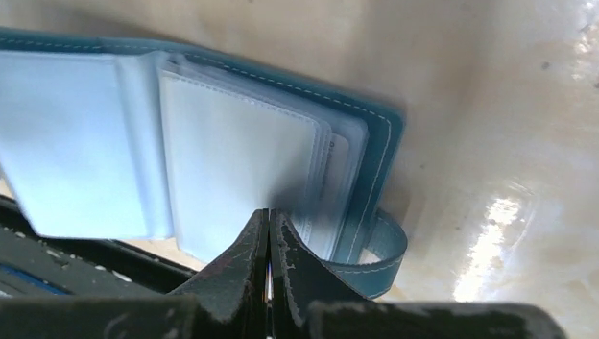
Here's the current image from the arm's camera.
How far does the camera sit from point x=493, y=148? 4.6 in
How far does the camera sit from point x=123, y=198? 6.6 in
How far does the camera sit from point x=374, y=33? 4.3 in
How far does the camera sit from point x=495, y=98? 4.2 in
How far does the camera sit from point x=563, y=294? 5.5 in
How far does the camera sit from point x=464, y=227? 5.4 in
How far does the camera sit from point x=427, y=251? 5.9 in
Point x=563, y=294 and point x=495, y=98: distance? 3.0 in
